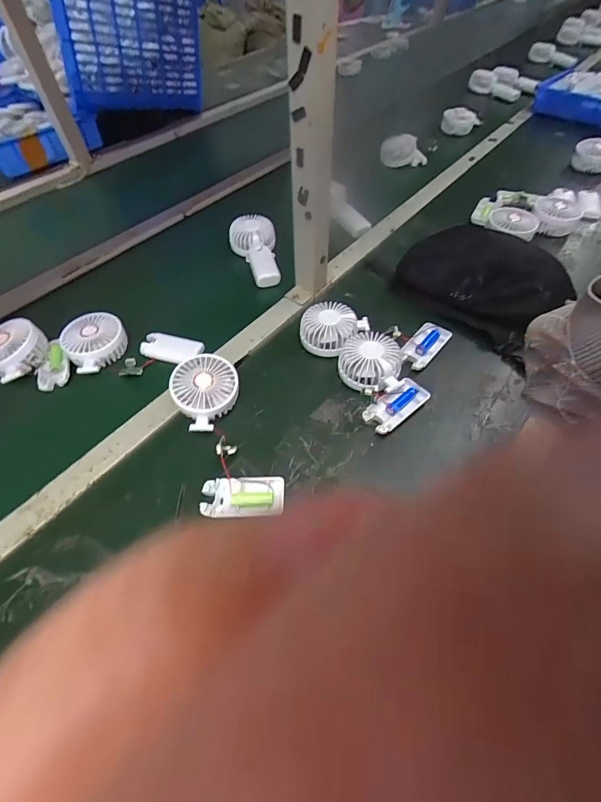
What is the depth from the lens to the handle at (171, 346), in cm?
59.3
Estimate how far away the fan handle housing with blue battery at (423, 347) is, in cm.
57.6
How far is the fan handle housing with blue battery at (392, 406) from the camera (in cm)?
51.3
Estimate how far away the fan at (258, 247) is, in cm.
72.2
